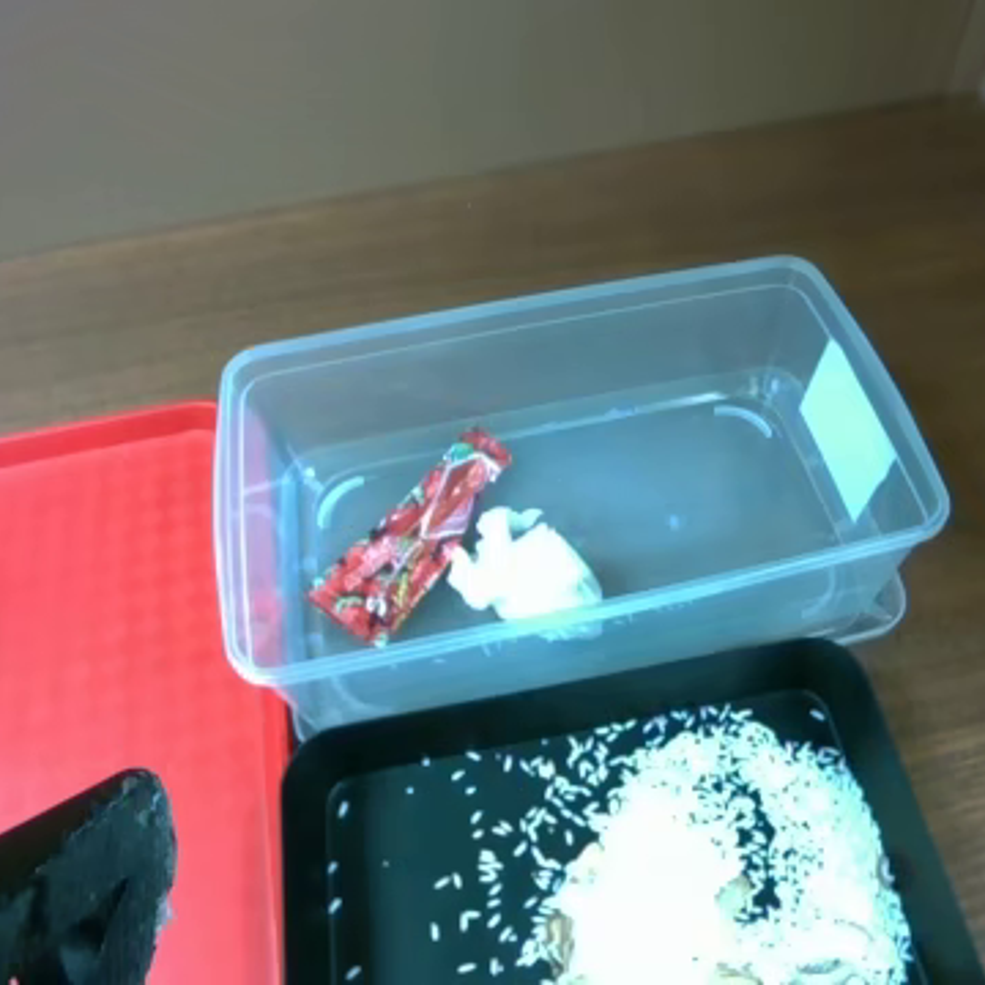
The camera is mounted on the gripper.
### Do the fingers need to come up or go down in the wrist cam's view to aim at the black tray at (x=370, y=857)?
down

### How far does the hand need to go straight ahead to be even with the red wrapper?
331 mm

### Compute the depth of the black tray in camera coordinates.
399 mm

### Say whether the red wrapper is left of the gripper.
yes

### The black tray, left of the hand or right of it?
left

